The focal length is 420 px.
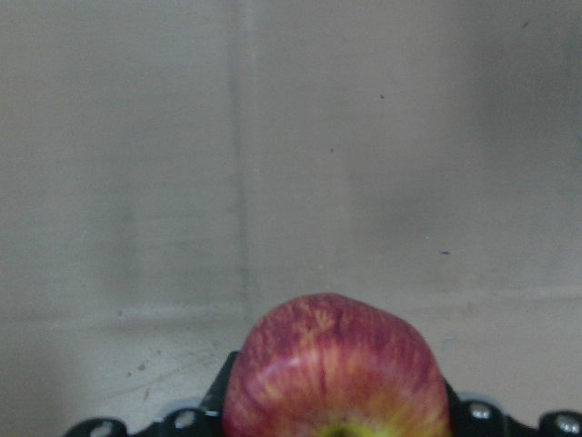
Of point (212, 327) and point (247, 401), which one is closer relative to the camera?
point (247, 401)

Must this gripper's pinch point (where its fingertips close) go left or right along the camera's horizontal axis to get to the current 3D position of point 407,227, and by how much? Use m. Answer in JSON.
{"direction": "right", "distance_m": 0.065}

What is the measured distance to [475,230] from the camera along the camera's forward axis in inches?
11.08

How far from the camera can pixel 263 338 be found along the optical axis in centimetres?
11.7

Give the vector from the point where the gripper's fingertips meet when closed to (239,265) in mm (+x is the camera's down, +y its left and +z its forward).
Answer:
(-27, 47, 122)

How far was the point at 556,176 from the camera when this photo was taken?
0.918 feet

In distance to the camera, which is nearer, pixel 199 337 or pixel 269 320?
pixel 269 320

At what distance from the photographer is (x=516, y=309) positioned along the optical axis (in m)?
0.28

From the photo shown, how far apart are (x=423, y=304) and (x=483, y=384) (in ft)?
0.23

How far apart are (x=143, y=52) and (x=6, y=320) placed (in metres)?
0.20

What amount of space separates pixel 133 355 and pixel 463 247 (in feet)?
0.77

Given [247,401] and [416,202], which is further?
[416,202]

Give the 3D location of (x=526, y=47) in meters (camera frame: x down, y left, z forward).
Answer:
(-0.113, -0.154, 0.276)

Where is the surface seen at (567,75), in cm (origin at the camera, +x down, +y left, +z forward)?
(-9.6, -18.2, 27.7)

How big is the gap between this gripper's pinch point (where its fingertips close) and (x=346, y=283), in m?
0.13

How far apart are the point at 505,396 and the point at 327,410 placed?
241 millimetres

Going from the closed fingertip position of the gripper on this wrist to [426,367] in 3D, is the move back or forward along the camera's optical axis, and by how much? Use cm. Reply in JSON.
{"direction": "back", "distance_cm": 4.5}

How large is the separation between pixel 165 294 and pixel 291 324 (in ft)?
0.62

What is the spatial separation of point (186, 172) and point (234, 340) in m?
0.12

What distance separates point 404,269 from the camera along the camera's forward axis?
283 millimetres

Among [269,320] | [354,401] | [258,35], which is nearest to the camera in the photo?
[354,401]

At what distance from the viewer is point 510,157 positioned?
27.9 cm

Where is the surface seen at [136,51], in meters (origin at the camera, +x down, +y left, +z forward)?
(-0.111, 0.102, 0.277)

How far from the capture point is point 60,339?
285 millimetres

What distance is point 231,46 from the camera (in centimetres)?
27.7

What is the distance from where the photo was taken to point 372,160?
0.918ft

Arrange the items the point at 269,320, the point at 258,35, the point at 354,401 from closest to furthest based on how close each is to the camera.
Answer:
1. the point at 354,401
2. the point at 269,320
3. the point at 258,35
